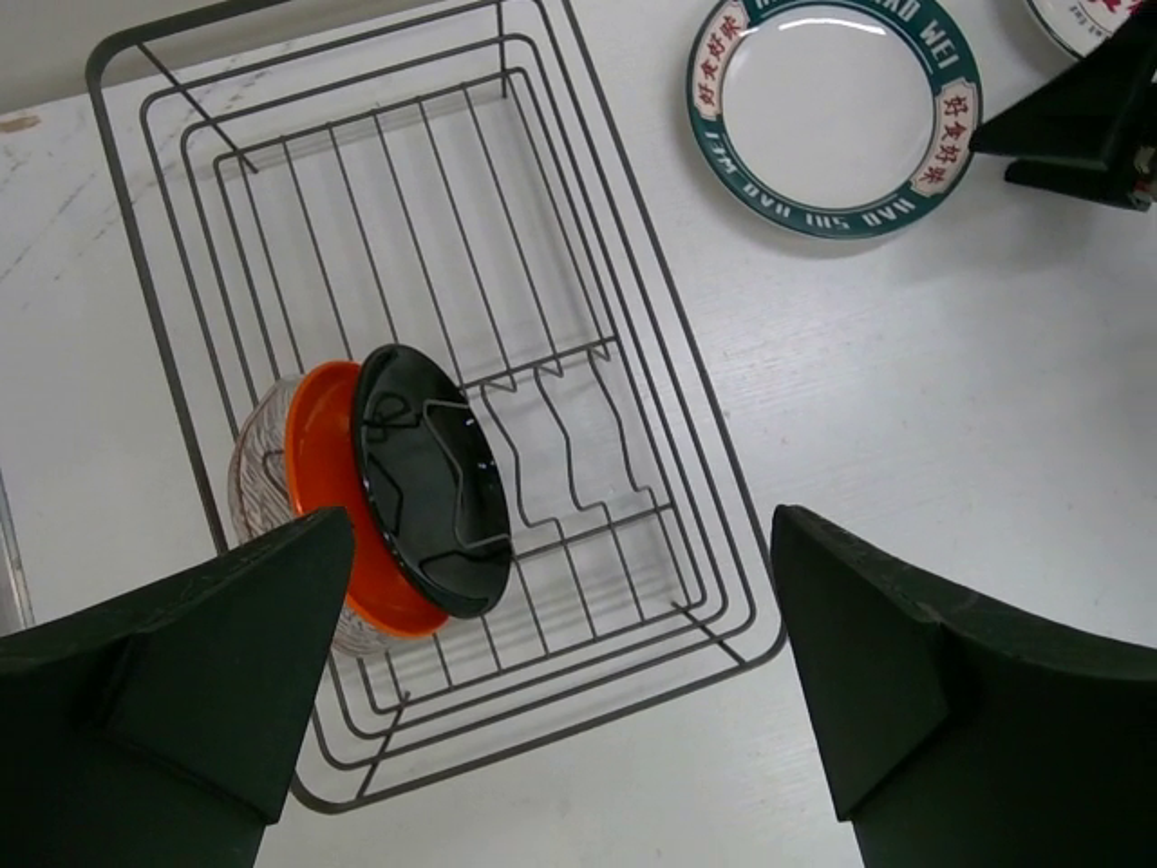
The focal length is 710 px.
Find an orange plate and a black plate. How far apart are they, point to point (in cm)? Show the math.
Orange plate: pixel (319, 443), depth ≈ 32.9 cm
Black plate: pixel (427, 469), depth ≈ 36.1 cm
Gap across the image ≈ 4.5 cm
Depth gap = 36.1 - 32.9 = 3.2 cm
Total distance = √(gap across the image² + depth gap²) = √(4.5² + 3.2²) = 5.5 cm
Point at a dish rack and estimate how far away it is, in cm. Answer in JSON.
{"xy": [411, 179], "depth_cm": 47.0}
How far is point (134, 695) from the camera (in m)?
0.080
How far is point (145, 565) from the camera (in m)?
0.438
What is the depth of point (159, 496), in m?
0.443
